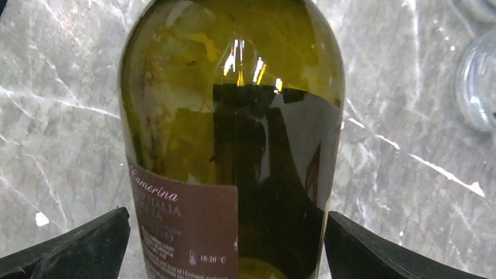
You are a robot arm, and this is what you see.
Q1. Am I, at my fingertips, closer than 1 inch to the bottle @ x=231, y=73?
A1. No.

